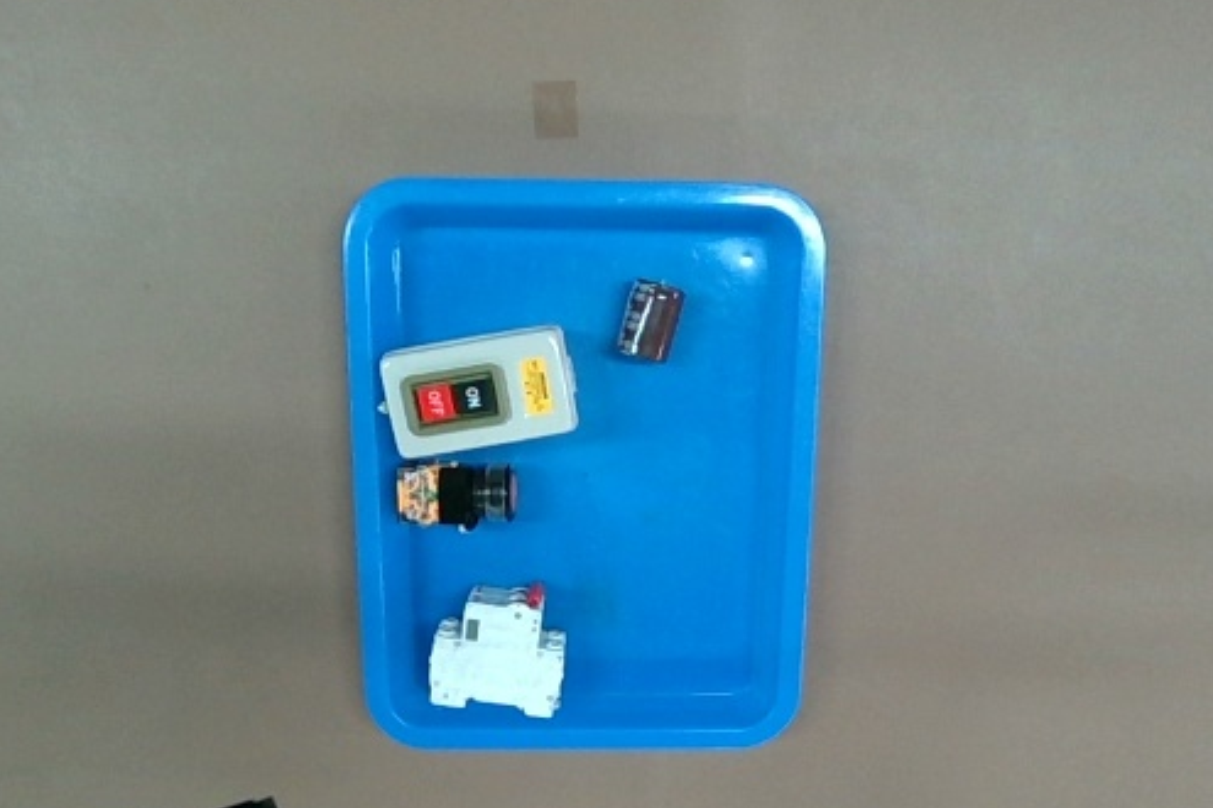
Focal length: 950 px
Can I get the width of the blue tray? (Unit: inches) 10.3
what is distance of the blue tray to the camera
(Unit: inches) 23.0
